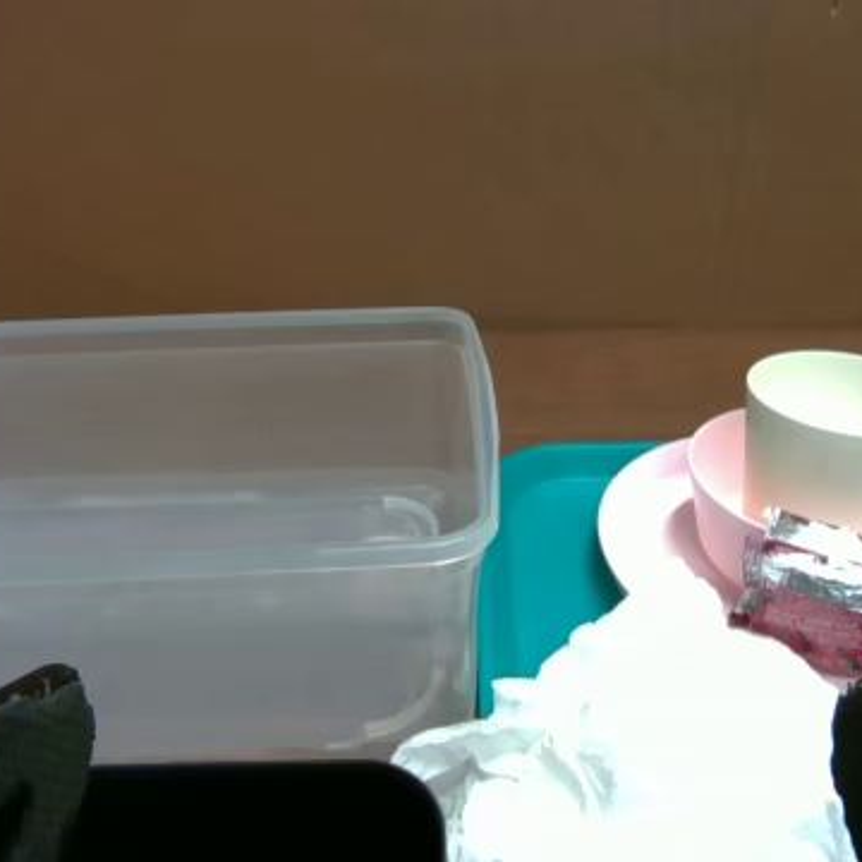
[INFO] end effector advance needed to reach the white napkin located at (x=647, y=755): 9.7 cm.
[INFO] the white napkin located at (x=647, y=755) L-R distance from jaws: 5.5 cm right.
